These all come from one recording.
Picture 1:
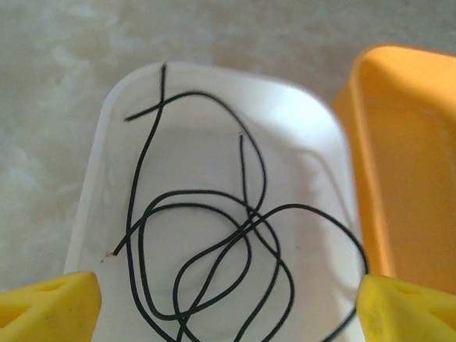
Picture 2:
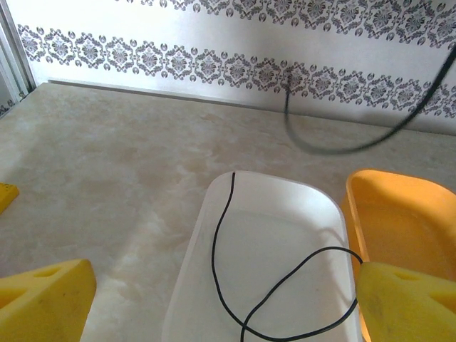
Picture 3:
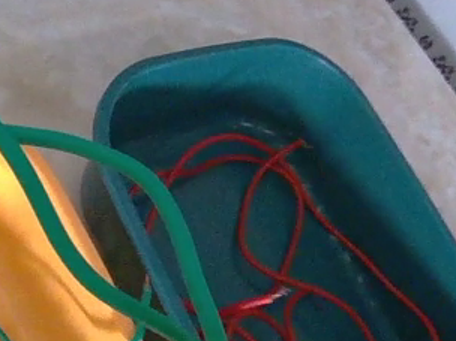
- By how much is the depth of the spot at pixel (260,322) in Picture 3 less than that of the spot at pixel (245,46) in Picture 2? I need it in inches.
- 9.2 in
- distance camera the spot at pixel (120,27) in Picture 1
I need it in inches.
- about 11.4 in
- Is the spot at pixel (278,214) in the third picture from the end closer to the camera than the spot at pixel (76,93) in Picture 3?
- yep
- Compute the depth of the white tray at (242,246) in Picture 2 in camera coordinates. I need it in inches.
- about 14.0 in
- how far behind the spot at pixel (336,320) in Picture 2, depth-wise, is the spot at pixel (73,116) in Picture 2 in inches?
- about 8.8 in
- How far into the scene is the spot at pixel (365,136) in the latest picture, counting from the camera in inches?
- about 12.6 in
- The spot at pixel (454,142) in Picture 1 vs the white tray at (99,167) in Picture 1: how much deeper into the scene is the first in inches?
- about 5.3 in
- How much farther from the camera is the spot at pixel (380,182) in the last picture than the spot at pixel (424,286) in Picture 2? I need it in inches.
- 9.8 in
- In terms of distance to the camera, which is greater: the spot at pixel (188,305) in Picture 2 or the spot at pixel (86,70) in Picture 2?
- the spot at pixel (86,70) in Picture 2
